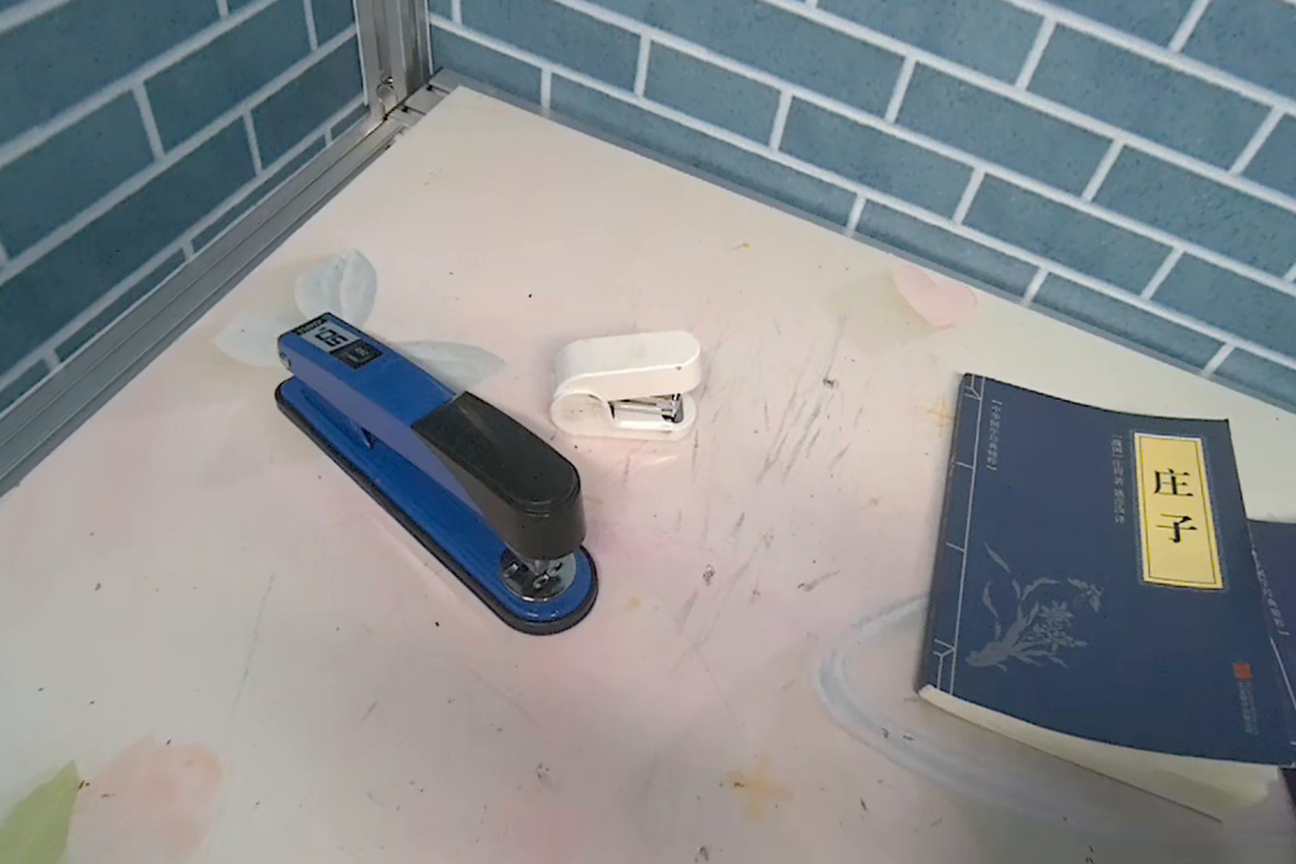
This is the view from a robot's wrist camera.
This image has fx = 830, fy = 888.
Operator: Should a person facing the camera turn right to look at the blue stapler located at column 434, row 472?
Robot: Yes
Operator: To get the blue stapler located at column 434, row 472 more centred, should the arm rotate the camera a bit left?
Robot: Yes
